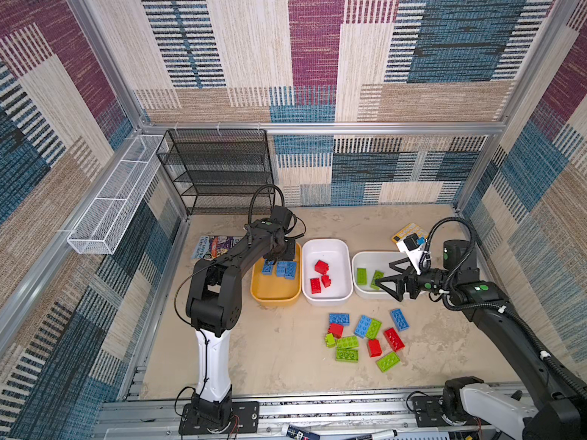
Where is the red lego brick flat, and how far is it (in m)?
(316, 283), 0.979 m
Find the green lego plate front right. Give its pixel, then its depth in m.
(389, 361), 0.830 m
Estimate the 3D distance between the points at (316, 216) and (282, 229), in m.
0.455
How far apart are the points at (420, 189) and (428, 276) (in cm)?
65.2
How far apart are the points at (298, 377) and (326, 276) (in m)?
0.336
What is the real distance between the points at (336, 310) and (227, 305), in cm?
47.4
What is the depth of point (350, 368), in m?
0.820
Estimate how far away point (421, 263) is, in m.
0.679
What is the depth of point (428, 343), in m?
0.869
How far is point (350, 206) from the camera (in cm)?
128.2
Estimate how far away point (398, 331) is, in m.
0.886
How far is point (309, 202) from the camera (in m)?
1.260
